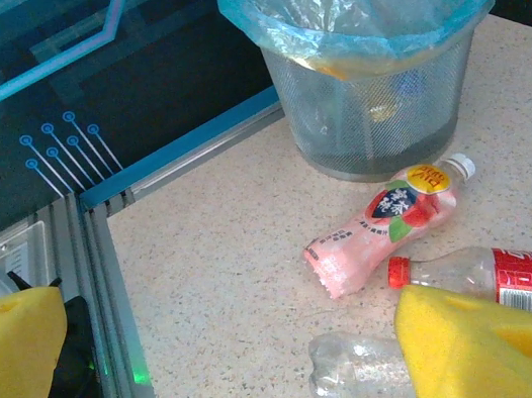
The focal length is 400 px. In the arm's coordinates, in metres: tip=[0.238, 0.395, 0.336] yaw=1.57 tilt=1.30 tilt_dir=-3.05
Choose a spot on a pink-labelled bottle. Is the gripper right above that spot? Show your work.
Pink-labelled bottle: at (416, 201)
Where the gripper would land: below the picture
Offset right in the picture ~ 0.115 m
Offset up in the picture ~ 0.211 m
Picture right, in the arm's axes = (cos(yaw), sin(yaw)) = (cos(1.57), sin(1.57)) = (0.001, 1.000)
Picture up, in the arm's axes = (-sin(yaw), cos(yaw)) = (-1.000, 0.001)
Move = offset right * picture right + offset up * picture up = 0.115 * (0.001, 1.000) + 0.211 * (-1.000, 0.001) = (-0.211, 0.115) m
Target = tip + move = (0.238, 0.395) + (-0.211, 0.115) = (0.027, 0.510) m
Length of the move = sqrt((-0.211)**2 + 0.115**2) = 0.240 m
Lined up (within 0.02 m)? 0.240 >= 0.02, so no
